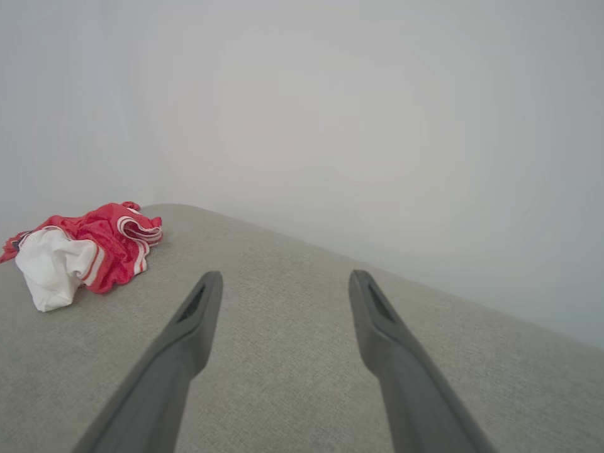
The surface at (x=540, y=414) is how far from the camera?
23.5 cm
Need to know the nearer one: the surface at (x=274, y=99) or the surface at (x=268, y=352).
the surface at (x=268, y=352)
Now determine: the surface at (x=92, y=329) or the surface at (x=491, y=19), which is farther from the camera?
the surface at (x=491, y=19)
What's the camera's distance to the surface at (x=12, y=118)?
67.5 cm
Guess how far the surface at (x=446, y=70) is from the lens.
39.6 cm
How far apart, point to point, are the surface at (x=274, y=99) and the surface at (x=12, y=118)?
65.5 cm
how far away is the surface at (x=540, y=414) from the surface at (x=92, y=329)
37.8 cm
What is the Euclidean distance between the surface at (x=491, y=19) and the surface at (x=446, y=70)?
6.4 cm
